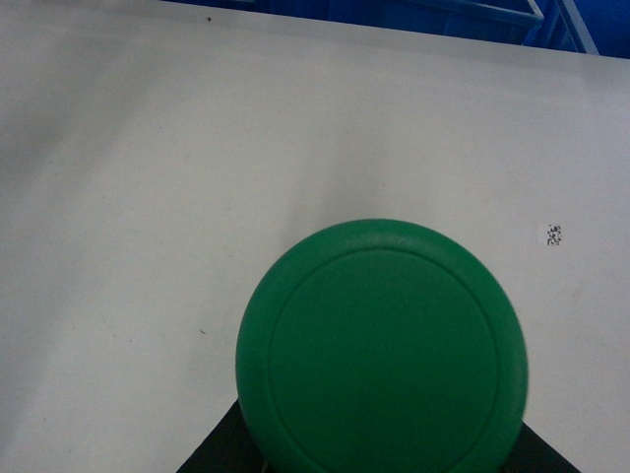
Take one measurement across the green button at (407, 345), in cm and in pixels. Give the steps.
Real span ≈ 4.8 cm
Edges: (237, 345), (525, 345)
Span in the image = 525 - 237 = 288 px
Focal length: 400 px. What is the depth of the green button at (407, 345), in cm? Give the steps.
Distance from the camera = focal length * real span / span in the image = 400 * 4.8 / 288 = 6.7 cm
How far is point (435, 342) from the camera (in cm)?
6.4
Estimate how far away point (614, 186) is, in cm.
31.3
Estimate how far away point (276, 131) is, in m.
0.335
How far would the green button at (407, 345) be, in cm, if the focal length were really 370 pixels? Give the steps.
Distance from the camera = focal length * real span / span in the image = 370 * 4.8 / 288 = 6.2 cm
